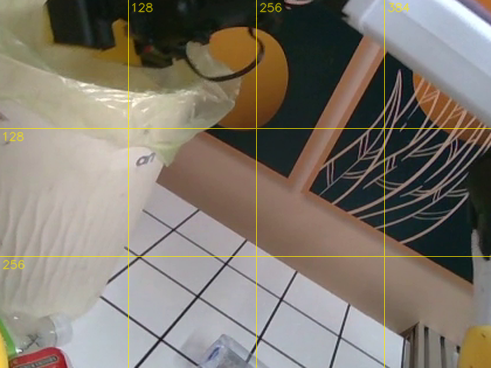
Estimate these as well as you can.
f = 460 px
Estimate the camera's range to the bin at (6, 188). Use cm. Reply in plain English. Close to 37.4 centimeters.
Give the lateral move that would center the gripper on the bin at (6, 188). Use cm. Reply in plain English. From here, 18.1 centimeters to the left.
